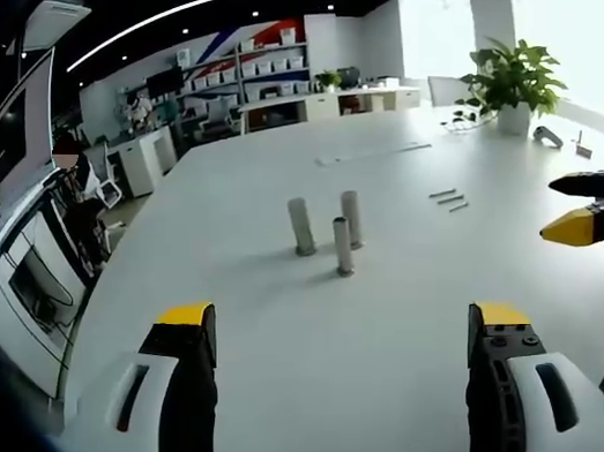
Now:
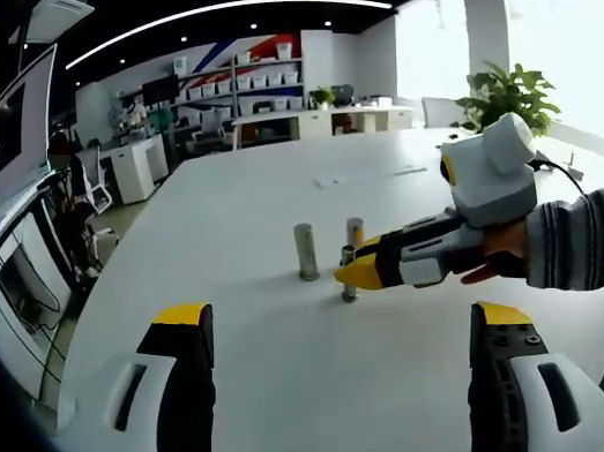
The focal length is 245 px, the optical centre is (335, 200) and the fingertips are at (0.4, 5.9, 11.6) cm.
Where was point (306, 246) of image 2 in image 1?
[302, 222]
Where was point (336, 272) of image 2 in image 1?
[332, 246]
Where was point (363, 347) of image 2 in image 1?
[357, 321]
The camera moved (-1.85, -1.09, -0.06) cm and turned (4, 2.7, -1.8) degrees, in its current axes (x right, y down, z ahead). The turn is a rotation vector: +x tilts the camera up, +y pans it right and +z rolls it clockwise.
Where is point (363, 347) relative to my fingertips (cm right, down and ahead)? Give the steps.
Match in image 1: (357, 321)
Lens distortion: too large to triangulate
Estimated depth ≈ 18.3 cm
Right of the camera ≈ 2.4 cm
Down from the camera ≈ 12.7 cm
From the fingertips = (right, down, depth) − fingertips = (2.4, 12.7, 18.3) − (0.4, 5.9, 11.6) = (2.0, 6.8, 6.7) cm
Between the fingers? no
